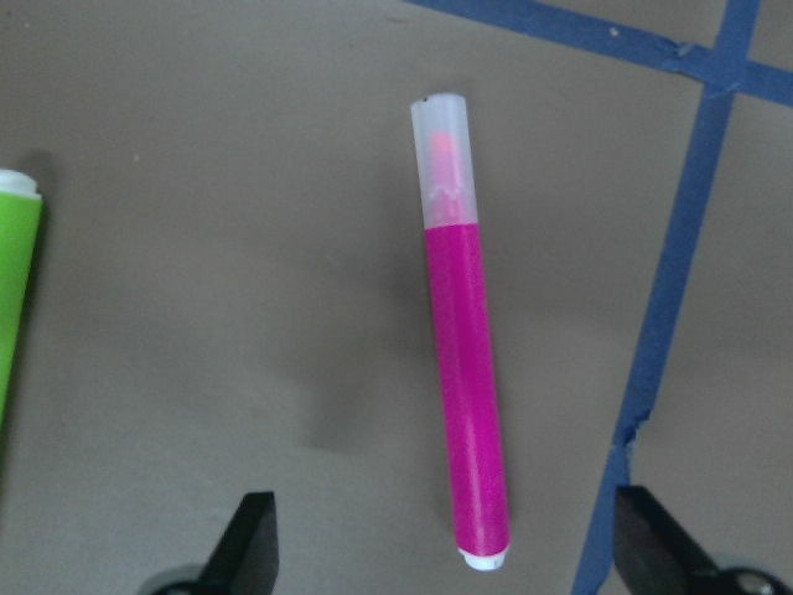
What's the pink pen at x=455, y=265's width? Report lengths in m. The pink pen at x=455, y=265: about 0.015 m.
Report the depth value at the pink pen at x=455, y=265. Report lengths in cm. Looks like 16.1 cm.
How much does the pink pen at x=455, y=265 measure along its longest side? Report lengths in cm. Approximately 13.4 cm.
